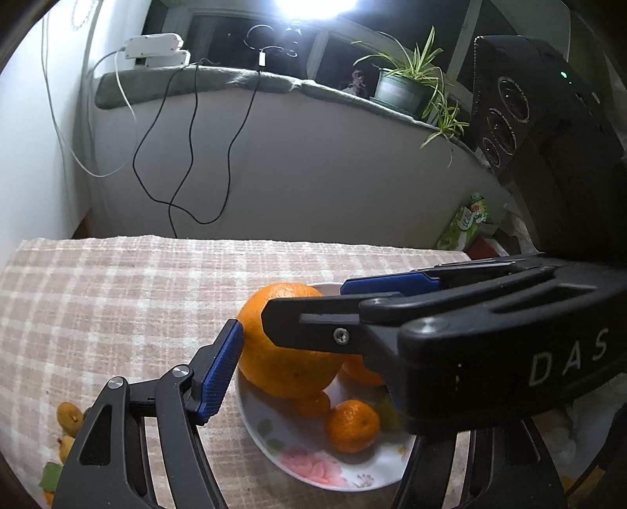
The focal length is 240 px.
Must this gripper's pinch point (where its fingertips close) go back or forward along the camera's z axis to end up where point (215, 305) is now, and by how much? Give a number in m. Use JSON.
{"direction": "forward", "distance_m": 0.076}

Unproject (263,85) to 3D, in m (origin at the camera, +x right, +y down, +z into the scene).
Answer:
(-0.086, -0.333, 0.366)

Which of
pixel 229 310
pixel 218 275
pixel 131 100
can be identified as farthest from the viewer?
pixel 131 100

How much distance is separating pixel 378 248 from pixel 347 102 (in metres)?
0.34

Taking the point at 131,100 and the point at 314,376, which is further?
the point at 131,100

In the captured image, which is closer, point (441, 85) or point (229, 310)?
point (229, 310)

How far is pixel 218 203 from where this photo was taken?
1.707 ft

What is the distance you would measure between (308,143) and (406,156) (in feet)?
0.91

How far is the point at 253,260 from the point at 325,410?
0.17 m

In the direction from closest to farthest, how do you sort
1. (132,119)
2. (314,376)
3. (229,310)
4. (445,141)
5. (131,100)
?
(314,376), (229,310), (131,100), (132,119), (445,141)

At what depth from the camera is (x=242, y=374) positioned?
0.452 ft

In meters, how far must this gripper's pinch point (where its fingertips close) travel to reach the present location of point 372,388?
0.10

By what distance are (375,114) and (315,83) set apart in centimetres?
15.7

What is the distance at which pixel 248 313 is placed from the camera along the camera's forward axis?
12.6 cm

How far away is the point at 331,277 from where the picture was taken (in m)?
0.28

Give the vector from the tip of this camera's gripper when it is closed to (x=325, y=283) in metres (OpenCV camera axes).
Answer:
(0.015, -0.014, 0.085)

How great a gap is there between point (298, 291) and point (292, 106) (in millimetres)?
431

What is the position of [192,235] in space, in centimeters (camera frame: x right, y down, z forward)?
(-29.0, -6.2, 55.0)

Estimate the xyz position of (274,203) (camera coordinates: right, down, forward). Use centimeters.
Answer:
(-8.5, -13.9, 57.3)

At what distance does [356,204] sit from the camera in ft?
2.11

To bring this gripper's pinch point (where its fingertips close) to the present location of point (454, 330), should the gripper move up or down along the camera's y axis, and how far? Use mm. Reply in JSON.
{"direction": "up", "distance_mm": 24}

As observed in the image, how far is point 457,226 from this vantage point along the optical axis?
31.28 inches

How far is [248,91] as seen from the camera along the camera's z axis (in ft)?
1.19

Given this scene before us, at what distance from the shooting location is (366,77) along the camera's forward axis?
93.8 centimetres

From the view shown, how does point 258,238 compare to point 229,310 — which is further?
point 258,238

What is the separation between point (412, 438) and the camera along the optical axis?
134mm

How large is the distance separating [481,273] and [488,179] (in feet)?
3.02
